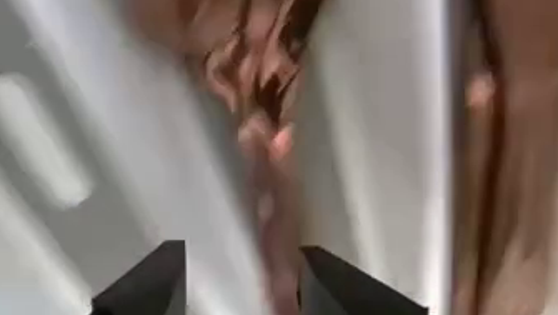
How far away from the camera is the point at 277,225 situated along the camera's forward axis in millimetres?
167

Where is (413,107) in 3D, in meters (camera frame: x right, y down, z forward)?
(0.036, -0.013, 0.155)

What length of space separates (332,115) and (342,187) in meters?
0.03

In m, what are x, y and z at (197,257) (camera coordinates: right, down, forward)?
(-0.027, 0.033, 0.173)

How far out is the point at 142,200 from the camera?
0.15 m

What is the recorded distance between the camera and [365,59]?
14.4 cm

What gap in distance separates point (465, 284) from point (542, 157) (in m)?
0.05

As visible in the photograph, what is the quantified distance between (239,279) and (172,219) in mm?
36

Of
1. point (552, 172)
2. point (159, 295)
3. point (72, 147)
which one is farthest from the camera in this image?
point (552, 172)

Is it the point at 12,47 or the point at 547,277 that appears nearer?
the point at 12,47

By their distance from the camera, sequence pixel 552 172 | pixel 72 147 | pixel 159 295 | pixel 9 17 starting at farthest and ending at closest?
pixel 552 172 → pixel 72 147 → pixel 9 17 → pixel 159 295

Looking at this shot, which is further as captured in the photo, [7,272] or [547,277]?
[547,277]

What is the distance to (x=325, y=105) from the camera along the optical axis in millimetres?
151

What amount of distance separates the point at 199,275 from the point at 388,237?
0.06 metres

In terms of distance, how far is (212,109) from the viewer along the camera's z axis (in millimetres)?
143

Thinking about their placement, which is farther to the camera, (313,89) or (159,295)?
(313,89)

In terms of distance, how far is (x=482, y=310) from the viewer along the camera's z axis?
0.20m

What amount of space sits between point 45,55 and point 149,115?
0.098 feet

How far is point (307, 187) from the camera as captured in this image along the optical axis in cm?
16.6

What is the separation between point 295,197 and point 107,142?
0.06 m

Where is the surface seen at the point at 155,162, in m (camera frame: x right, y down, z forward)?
(-0.035, 0.001, 0.149)

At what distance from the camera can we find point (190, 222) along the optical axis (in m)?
0.16

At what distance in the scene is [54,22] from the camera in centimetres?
12.0
